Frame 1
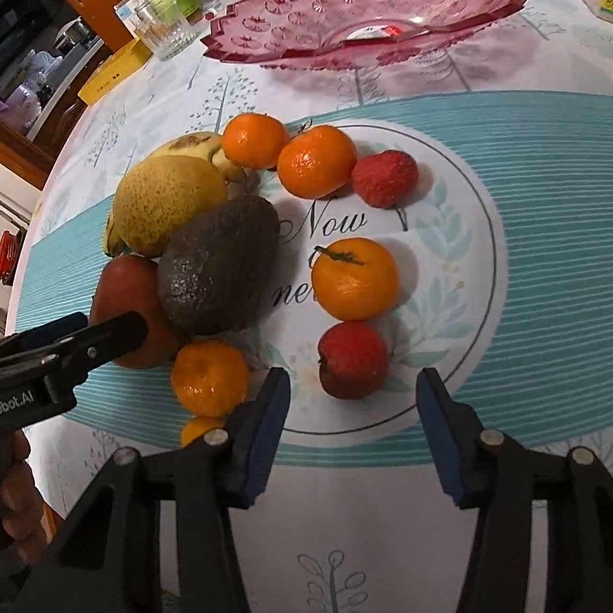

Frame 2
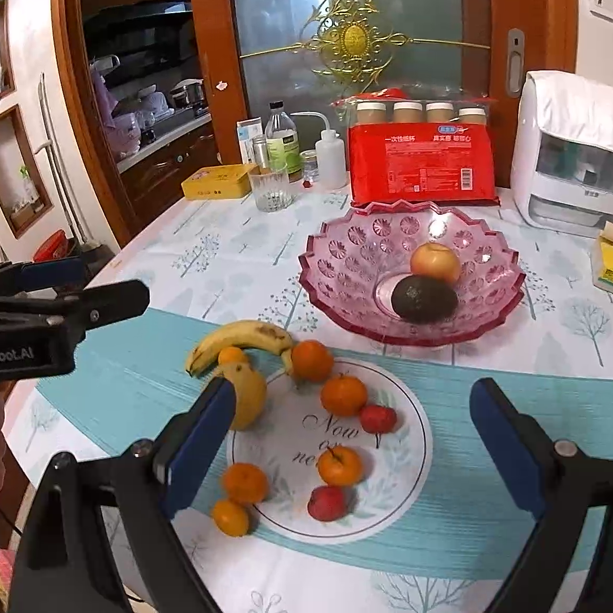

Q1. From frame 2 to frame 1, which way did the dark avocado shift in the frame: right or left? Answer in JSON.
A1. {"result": "left"}

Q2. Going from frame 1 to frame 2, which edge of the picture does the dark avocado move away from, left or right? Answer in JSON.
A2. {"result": "left"}

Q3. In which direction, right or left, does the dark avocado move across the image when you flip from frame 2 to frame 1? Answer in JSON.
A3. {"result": "left"}

